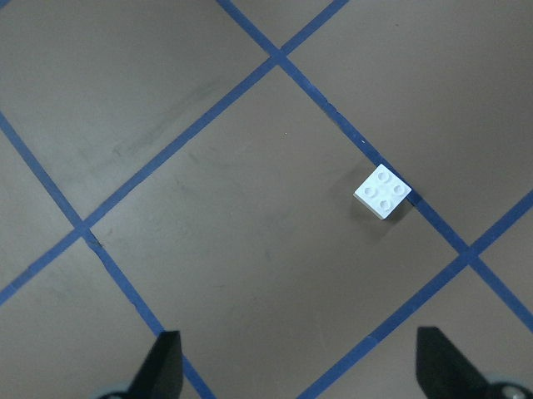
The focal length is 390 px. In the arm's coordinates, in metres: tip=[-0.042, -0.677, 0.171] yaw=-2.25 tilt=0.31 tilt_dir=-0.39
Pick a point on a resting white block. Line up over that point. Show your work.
Resting white block: at (381, 191)
Where the gripper would land: (302, 303)
Offset right in the picture ≈ 0.066 m
Offset up in the picture ≈ 0.088 m
Picture right, in the arm's axes = (cos(yaw), sin(yaw)) = (cos(-2.25), sin(-2.25)) = (-0.628, -0.778)
Picture up, in the arm's axes = (-sin(yaw), cos(yaw)) = (0.778, -0.628)
Move = offset right × picture right + offset up × picture up = 0.066 × (-0.628, -0.778) + 0.088 × (0.778, -0.628) = (0.027, -0.107) m
Target = tip + move = (-0.042, -0.677) + (0.027, -0.107) = (-0.015, -0.784) m
Length of the move = √(0.027² + (-0.107)²) = 0.110 m
Lined up before moving (within 0.02 m)? 0.110 ≥ 0.02, so no
